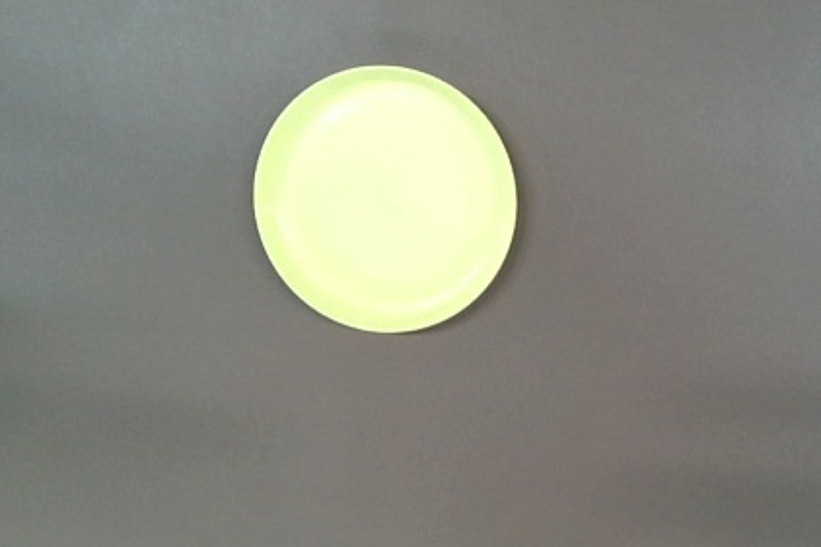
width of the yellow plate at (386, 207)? 18 cm
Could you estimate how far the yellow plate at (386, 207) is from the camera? 54 cm
